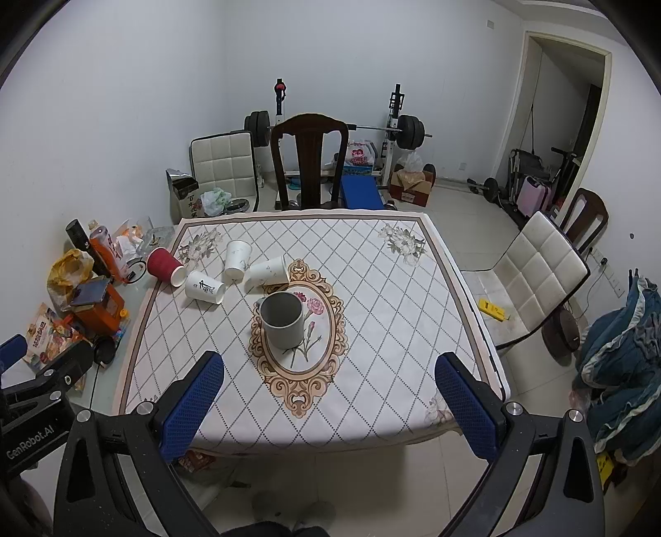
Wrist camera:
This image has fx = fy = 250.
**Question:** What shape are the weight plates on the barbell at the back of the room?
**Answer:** Round, like discs

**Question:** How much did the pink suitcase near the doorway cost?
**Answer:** Can't tell from the photo

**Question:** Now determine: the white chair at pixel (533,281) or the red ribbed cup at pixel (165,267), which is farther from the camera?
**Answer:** The white chair is farther.

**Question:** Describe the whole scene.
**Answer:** A table with a patterned cloth stands in a white-walled room, with several cups on it and two robot gripper arms reaching in from the near side. Bags, bottles and other clutter are piled to the left of the table, and chairs stand around it. Behind it are a barbell on a rack and an open doorway with a pink suitcase nearby.

